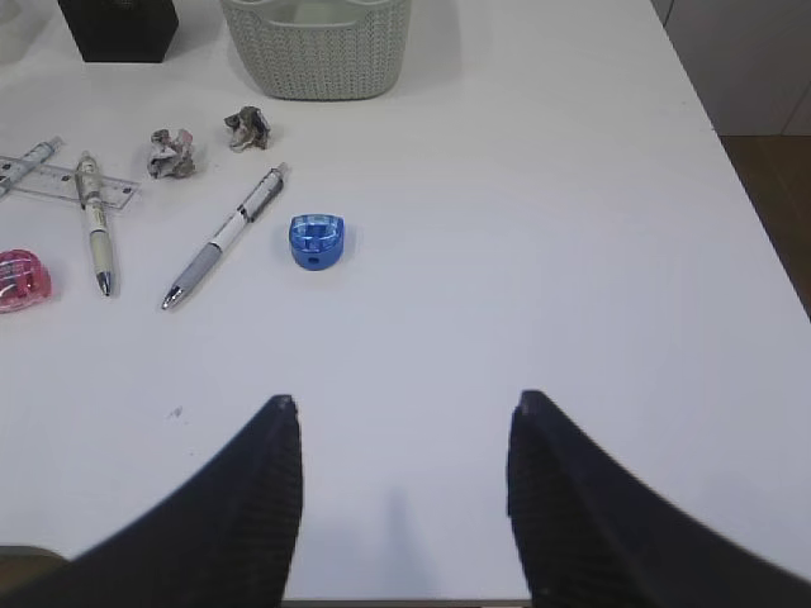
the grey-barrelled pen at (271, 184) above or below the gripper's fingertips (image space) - Above.
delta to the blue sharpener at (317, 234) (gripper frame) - Left 2.1 inches / down 3.0 inches / forward 11.9 inches.
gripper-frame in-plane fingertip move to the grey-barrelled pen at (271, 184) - Left 3.6 inches / down 2.1 inches.
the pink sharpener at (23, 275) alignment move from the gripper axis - Left 9.3 inches / down 3.5 inches.
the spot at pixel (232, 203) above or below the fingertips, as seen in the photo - Above.
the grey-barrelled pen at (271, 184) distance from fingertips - 14.6 inches.
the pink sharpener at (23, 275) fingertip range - 14.6 inches.
